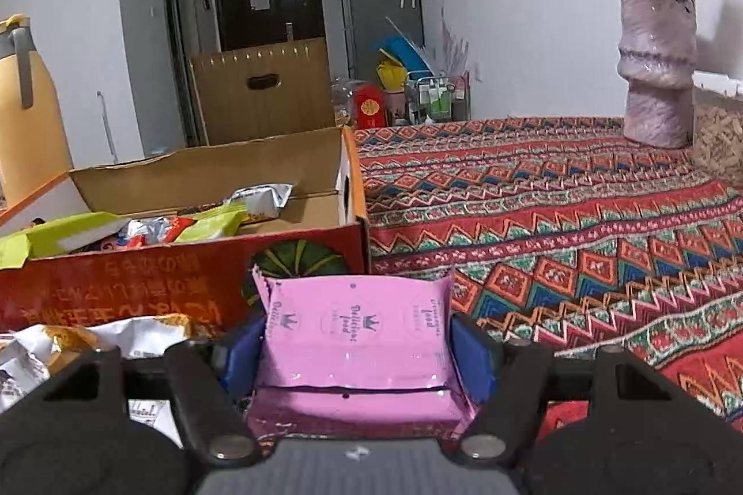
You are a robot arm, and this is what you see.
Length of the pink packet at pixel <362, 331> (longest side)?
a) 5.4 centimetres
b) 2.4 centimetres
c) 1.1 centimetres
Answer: a)
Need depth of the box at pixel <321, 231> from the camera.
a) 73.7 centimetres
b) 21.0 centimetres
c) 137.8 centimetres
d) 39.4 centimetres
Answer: b)
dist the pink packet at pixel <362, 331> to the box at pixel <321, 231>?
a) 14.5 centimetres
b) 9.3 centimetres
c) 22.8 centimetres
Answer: b)
